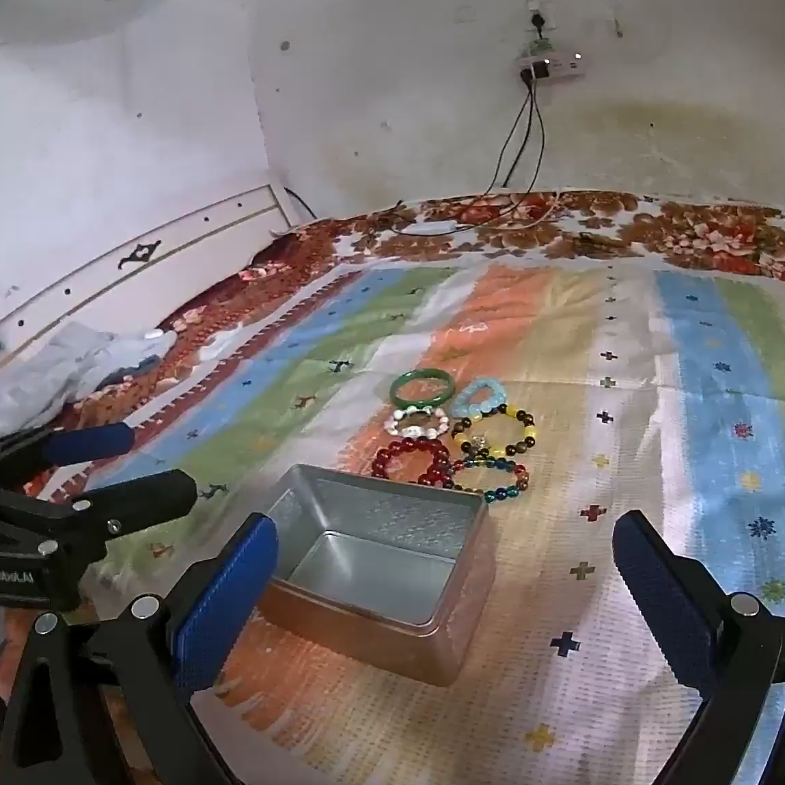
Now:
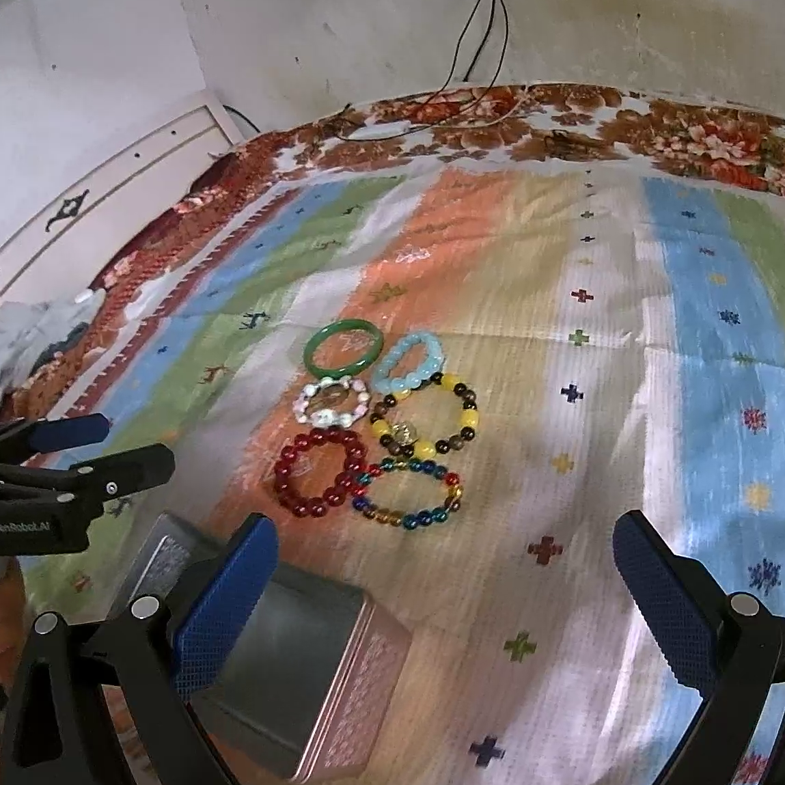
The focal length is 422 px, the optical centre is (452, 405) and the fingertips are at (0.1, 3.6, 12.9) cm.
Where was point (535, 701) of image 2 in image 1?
[599, 605]
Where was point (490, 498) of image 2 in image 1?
[549, 482]
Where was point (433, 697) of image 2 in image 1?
[515, 613]
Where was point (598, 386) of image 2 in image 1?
[623, 413]
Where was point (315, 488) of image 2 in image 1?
[408, 478]
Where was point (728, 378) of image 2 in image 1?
[722, 406]
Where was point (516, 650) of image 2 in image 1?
[580, 573]
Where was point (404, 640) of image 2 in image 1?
[490, 575]
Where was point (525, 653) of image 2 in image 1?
[587, 573]
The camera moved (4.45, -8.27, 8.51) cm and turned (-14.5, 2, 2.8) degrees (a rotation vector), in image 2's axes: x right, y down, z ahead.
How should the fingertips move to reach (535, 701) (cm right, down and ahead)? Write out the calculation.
In image 1: (599, 605)
Lens distortion: too large to triangulate
Depth ≈ 15.9 cm
Right of the camera ≈ 3.9 cm
Down from the camera ≈ 13.9 cm
Offset = (right, down, depth) - fingertips = (3.9, 13.9, 15.9) - (0.1, 3.6, 12.9) = (3.8, 10.3, 3.0) cm
Would the fingertips close on that exact spot? no
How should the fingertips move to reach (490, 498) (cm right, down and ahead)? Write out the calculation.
In image 1: (549, 482)
Lens distortion: small
Corrected for the turn = (549, 482) rotated by (14.5, -2, -2.8) degrees = (533, 370)
Shift in y = 370 - 498 = -128 px
Pixels from centre = 370 - 405 = -35 px
Depth = (focal length · move down - pixels from centre · move ahead) / shift = (422 · (-8.27) - (-35) · 8.51) / (-128) = (-3489.94 - (-297.85)) / (-128) = -3192.09 / (-128) = 24.9 cm
Right of the camera = (x - centre x) · depth / focal length = (490 - 452) · 24.9 / 422 = 2.2 cm
Down from the camera = (y - centre y) · depth / focal length = (498 - 405) · 24.9 / 422 = 5.5 cm
Offset = (right, down, depth) - fingertips = (2.2, 5.5, 24.9) - (0.1, 3.6, 12.9) = (2.1, 1.9, 12.0) cm
Would the fingertips close on that exact spot? no
